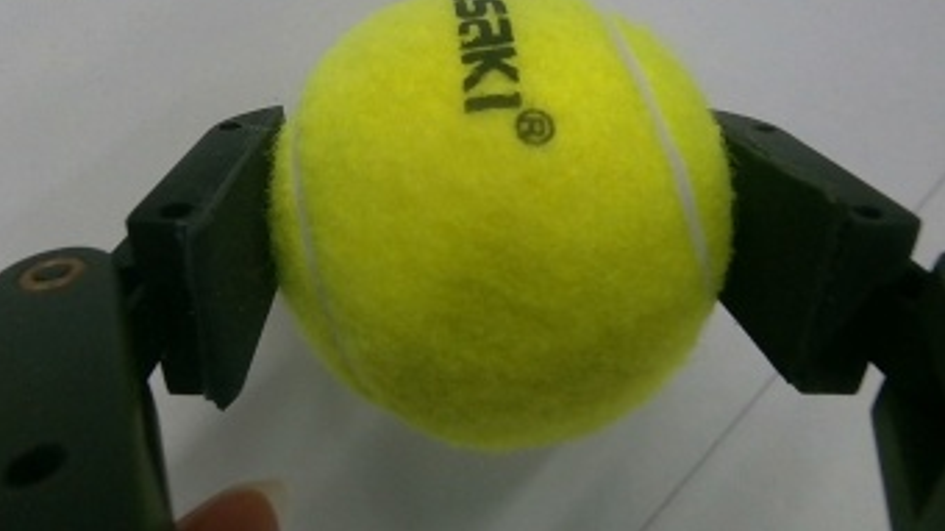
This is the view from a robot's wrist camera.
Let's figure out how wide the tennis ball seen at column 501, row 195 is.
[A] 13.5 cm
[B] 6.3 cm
B
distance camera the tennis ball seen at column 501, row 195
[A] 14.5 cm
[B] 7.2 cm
B
